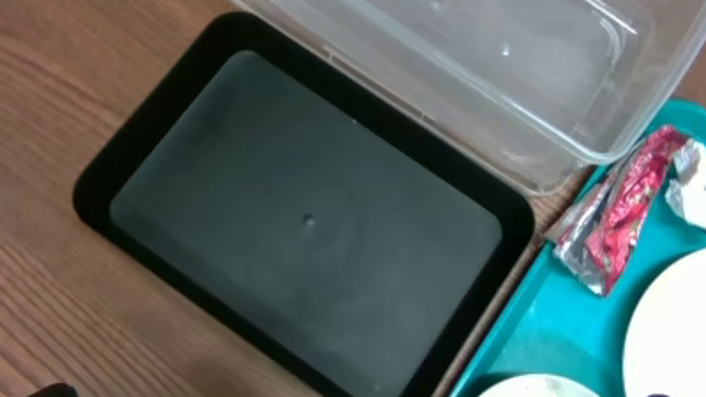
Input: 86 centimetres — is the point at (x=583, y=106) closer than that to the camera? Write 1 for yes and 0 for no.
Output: 1
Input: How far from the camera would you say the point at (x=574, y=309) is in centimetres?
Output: 40.8 centimetres
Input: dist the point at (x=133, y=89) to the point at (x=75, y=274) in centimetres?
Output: 14.2 centimetres
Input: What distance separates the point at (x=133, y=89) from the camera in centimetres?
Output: 43.2 centimetres
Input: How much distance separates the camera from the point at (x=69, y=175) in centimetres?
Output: 41.4 centimetres
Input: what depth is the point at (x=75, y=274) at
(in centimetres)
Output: 39.8 centimetres
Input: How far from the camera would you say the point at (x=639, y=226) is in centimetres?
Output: 41.2 centimetres
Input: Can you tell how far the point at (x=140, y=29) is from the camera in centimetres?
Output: 44.4 centimetres
